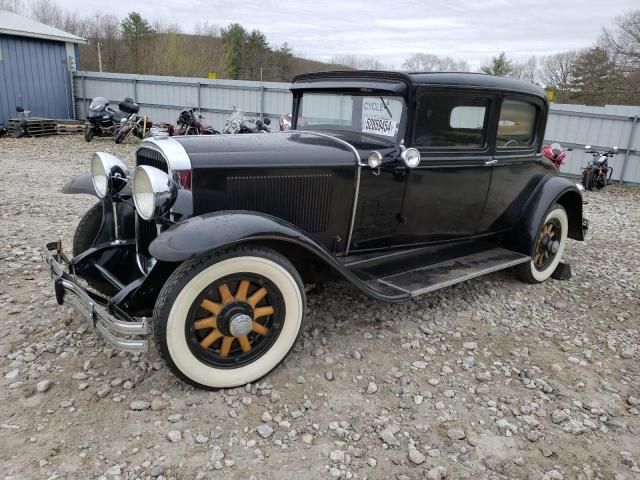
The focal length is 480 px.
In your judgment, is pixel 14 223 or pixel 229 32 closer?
pixel 14 223

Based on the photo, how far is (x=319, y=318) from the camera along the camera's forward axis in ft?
12.0

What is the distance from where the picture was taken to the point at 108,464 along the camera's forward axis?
2189mm

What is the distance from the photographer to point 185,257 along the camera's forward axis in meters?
2.37

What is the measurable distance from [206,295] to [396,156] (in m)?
1.69

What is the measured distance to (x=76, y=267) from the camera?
126 inches

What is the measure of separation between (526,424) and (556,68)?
35.3m

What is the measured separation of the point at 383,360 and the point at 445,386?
438 mm

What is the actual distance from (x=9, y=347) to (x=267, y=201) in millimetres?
1893

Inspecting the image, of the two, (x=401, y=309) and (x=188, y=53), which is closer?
(x=401, y=309)

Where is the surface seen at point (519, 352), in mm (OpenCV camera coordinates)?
(1415, 798, 3381)

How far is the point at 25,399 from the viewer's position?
8.47 ft

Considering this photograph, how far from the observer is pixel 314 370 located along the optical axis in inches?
119

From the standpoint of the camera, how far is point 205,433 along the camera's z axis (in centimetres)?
242

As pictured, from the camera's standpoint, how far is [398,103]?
348 cm

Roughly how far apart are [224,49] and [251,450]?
4395 cm

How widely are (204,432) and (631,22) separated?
26.9m

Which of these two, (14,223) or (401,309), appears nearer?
(401,309)

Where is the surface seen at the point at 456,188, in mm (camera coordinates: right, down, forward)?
(1101, -415, 3846)

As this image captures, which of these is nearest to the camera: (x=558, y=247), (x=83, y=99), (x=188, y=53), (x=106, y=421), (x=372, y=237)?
(x=106, y=421)

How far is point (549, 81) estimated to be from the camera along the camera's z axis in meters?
32.2

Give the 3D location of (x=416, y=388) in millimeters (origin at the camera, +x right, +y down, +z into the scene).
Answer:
(587, 904, 2902)

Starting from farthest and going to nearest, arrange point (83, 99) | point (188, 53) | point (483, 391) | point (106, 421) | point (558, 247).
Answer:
point (188, 53) > point (83, 99) > point (558, 247) > point (483, 391) > point (106, 421)
